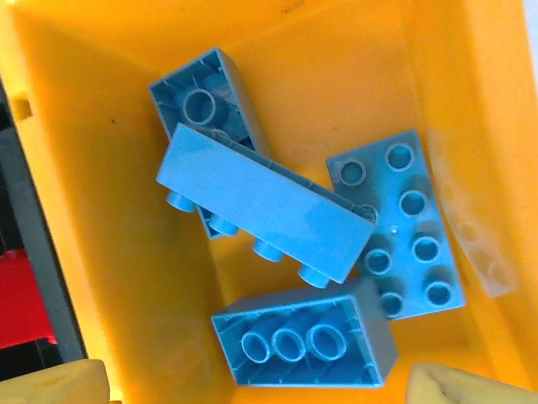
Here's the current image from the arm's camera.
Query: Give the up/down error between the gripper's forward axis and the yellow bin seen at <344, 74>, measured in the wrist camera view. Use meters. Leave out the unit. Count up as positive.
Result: +0.062
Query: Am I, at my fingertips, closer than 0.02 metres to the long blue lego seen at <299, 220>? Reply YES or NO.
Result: NO.
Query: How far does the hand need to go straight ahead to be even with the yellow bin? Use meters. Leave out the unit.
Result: 0.092
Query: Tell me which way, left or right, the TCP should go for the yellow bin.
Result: right
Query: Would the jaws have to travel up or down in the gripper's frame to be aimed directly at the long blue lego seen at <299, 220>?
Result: up
